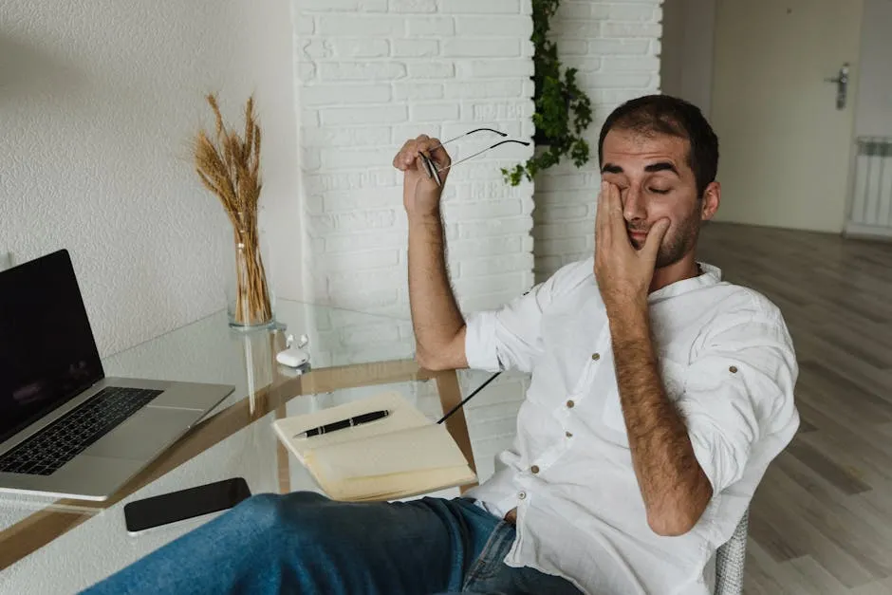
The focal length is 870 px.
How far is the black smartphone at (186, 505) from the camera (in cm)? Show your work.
Edge pixels: (124, 520), (249, 487)
Real size parallel to the image plane ≈ 18.7 cm
Size in pixels = √((249 − 124)² + (520 − 487)²) = 129 px
Depth = focal length × real size / size in pixels = 870 × 18.7 / 129 = 126.1 cm
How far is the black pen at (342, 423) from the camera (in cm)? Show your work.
Edge pixels: (295, 435), (389, 412)
Real size parallel to the image plane ≈ 16.6 cm
Size in pixels = √((389 − 295)² + (435 − 412)²) = 97 px
Depth = focal length × real size / size in pixels = 870 × 16.6 / 97 = 148.9 cm
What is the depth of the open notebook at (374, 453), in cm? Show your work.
Edge pixels: (273, 422), (475, 480)
Real size parallel to the image plane ≈ 32.9 cm
Size in pixels = √((475 − 273)² + (480 − 422)²) = 210 px
Depth = focal length × real size / size in pixels = 870 × 32.9 / 210 = 136.3 cm
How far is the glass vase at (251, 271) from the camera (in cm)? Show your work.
Edge pixels: (246, 212), (245, 329)
Real size parallel to the image plane ≈ 27.3 cm
Size in pixels = √((246 − 245)² + (329 − 212)²) = 117 px
Depth = focal length × real size / size in pixels = 870 × 27.3 / 117 = 203.0 cm
